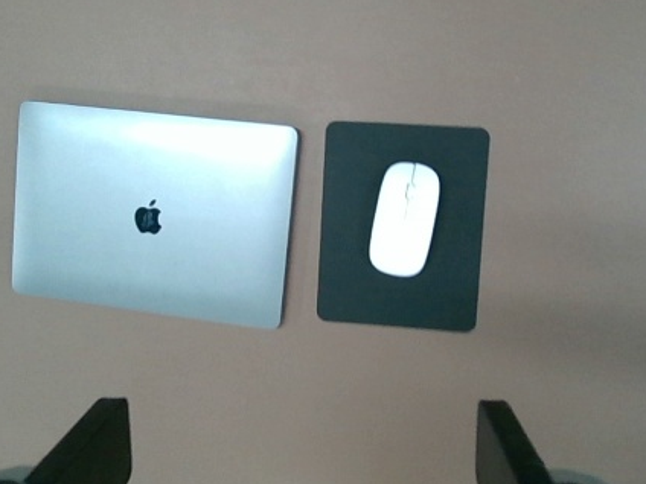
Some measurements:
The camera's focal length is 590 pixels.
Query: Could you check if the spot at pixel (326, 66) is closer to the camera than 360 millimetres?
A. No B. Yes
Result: A
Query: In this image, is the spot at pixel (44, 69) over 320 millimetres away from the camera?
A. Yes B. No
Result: A
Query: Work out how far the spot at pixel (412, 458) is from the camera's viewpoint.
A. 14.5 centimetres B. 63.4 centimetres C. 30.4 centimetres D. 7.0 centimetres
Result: B
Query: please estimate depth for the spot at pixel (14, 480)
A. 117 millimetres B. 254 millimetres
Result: A
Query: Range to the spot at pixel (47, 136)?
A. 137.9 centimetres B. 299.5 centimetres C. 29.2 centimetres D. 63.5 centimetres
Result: D
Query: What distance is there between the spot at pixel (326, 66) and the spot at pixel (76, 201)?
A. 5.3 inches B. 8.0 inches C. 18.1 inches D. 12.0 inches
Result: D
